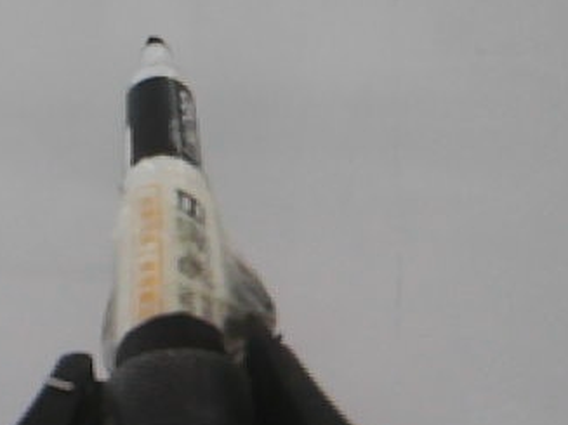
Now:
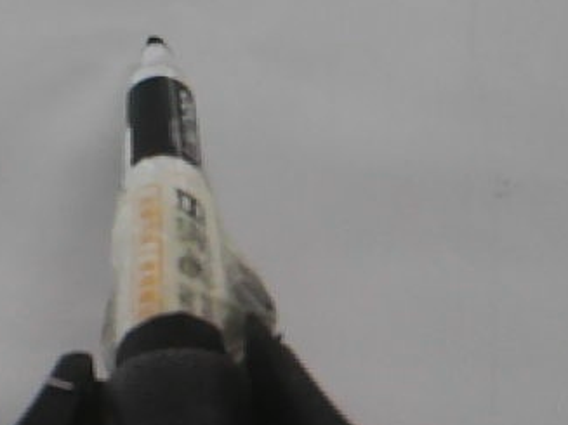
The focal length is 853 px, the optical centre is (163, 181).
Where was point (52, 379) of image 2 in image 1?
on the gripper
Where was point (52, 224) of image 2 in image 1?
[73, 4]
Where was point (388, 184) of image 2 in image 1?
out of view
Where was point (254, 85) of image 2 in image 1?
out of view
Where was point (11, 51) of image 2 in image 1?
out of view
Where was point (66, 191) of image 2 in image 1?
out of view
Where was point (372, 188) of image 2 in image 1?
out of view
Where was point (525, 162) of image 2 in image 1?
out of view
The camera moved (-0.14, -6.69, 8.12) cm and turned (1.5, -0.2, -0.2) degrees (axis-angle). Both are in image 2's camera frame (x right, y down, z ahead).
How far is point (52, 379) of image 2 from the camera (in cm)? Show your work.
Same point in image 1: it moves with the camera, so can't triangulate
Estimated depth ≈ 10.3 cm
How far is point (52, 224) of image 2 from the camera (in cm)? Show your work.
Same point in image 1: (73, 4)
Lens distortion: small
With the camera's turn undone = (73, 4) rotated by (-1.5, 0.2, 0.2) degrees = (77, 27)
Shift in y = 27 − 224 = -197 px
Pixels from centre = 27 − 181 = -154 px
Depth = (focal length × move down − pixels from centre × move ahead) ÷ shift = (853 × (-6.69) − (-154) × 8.12) ÷ (-197) = (-5706.57 − (-1250.48)) ÷ (-197) = -4456.09 ÷ (-197) = 22.6 cm
